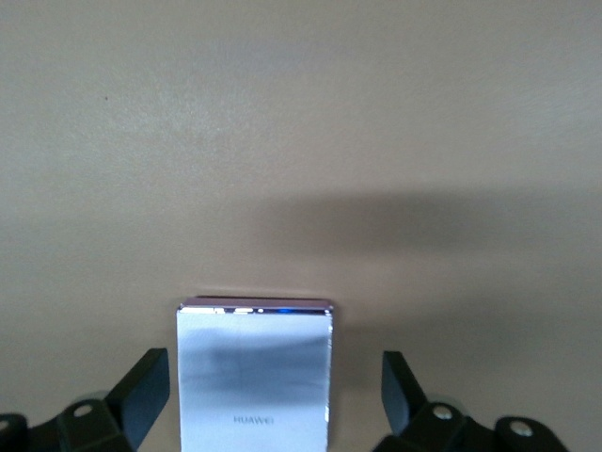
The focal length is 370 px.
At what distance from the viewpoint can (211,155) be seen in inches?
6.96

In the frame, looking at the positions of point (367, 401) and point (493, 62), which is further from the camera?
point (367, 401)

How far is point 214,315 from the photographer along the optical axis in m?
0.171

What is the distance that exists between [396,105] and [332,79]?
3.3cm

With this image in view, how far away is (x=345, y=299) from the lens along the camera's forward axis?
0.185 metres

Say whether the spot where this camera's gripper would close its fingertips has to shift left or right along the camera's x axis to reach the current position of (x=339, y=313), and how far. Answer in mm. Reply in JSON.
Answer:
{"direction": "right", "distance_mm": 29}

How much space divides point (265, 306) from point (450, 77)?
0.138 meters

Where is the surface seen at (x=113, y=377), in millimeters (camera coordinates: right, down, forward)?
(-103, 81, 195)

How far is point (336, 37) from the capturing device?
0.550 ft

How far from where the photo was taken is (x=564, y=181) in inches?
6.81

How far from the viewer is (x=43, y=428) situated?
105 millimetres

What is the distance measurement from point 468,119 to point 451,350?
0.116 metres

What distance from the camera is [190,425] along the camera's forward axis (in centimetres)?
17.8

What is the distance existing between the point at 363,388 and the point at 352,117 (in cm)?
13.9

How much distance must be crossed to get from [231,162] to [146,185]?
1.75 inches

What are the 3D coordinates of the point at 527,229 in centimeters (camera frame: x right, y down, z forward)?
(11.0, 0.1, 17.7)

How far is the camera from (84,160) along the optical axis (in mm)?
179

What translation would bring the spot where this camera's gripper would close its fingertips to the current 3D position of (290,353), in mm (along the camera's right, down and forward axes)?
(5, 0, 9)

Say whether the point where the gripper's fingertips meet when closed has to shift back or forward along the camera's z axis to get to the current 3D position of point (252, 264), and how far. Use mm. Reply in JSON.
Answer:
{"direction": "forward", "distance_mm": 20}

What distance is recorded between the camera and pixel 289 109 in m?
0.173

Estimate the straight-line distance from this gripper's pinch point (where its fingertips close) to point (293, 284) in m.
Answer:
0.038

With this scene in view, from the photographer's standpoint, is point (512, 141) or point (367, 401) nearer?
point (512, 141)

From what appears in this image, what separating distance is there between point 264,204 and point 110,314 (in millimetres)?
100

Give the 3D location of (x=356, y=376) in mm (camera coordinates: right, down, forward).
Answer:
(28, 78, 190)

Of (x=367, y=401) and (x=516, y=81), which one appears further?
(x=367, y=401)
